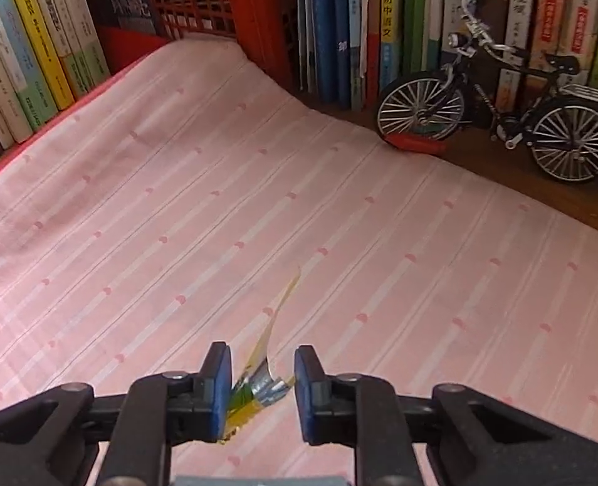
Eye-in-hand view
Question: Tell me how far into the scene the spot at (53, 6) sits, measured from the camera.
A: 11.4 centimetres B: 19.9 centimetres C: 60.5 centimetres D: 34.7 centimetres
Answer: D

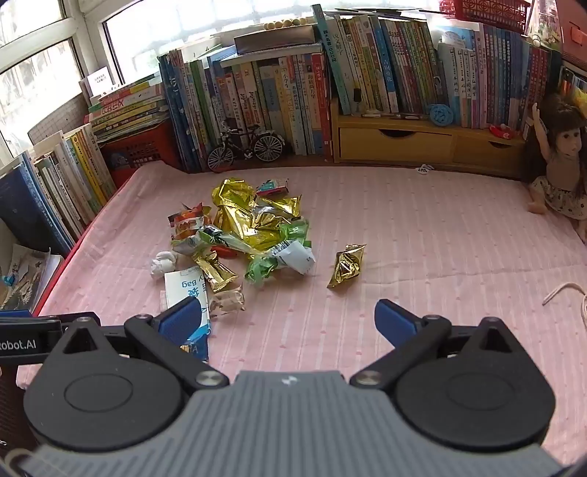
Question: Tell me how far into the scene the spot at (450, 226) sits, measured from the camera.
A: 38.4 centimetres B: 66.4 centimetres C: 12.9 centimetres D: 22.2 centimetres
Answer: A

